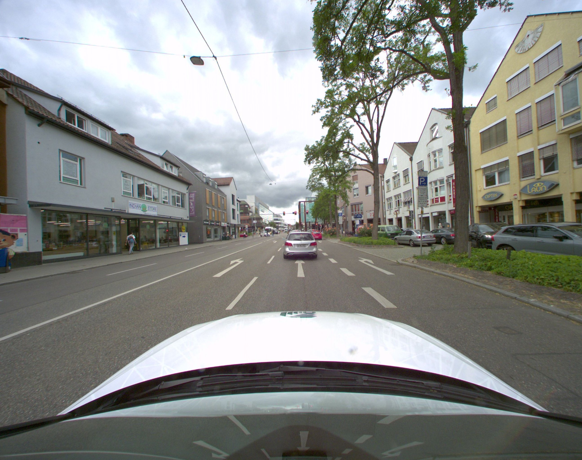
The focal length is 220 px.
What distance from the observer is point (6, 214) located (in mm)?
11251

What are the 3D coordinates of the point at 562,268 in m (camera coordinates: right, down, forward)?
(5.71, 0.83, 4.65)

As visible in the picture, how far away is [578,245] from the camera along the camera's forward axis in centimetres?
734

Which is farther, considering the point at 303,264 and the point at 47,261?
the point at 47,261

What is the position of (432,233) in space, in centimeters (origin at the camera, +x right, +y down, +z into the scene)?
(1097, 40, 1734)

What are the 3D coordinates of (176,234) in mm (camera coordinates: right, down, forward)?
(-15436, 746, 28289)

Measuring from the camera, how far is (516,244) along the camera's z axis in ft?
30.5

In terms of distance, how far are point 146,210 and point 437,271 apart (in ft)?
69.4

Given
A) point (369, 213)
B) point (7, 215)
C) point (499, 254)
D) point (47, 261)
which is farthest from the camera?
point (369, 213)

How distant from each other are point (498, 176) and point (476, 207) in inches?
130

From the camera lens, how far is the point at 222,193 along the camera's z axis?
41.3 m

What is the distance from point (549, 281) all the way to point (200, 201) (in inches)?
1338

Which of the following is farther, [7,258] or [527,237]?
[7,258]

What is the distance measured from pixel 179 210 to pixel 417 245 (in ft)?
84.1

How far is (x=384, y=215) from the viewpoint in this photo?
45.8m

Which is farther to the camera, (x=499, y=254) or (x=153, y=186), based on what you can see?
(x=153, y=186)

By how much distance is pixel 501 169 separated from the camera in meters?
18.7

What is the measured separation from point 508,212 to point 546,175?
645cm

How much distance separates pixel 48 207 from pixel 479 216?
106 ft

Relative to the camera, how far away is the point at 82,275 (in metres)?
9.10

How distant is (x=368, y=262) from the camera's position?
32.8ft

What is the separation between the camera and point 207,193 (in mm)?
34045

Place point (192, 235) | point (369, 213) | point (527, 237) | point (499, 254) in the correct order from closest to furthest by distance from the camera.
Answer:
point (499, 254)
point (527, 237)
point (192, 235)
point (369, 213)
